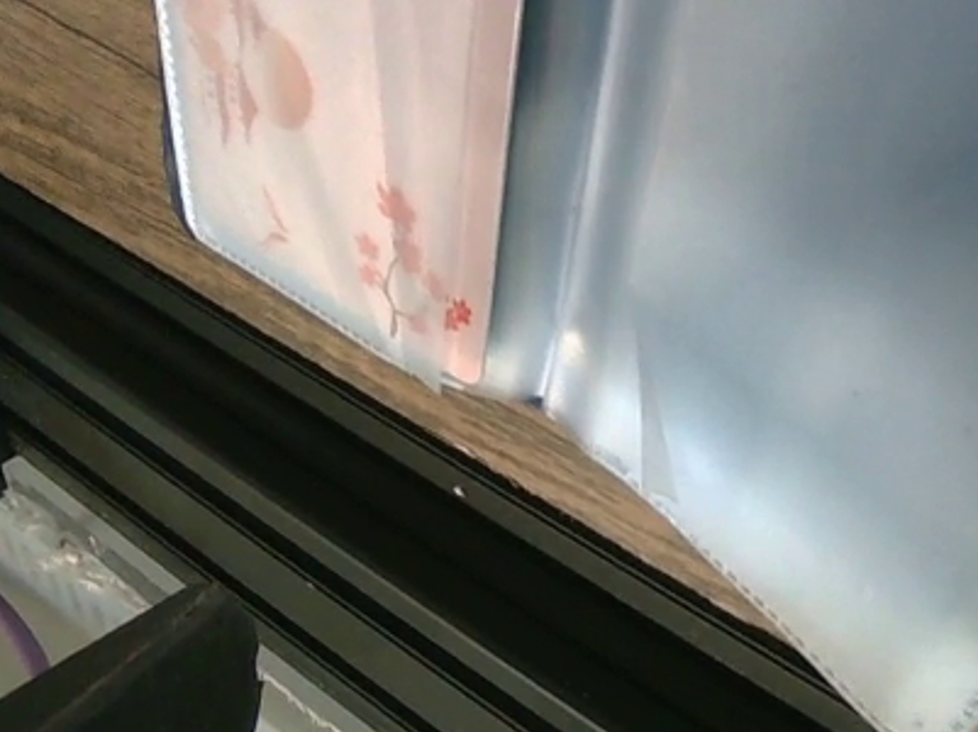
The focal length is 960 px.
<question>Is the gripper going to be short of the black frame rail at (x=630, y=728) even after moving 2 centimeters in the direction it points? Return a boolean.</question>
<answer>True</answer>
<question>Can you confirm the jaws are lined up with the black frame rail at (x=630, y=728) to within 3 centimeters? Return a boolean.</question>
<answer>False</answer>
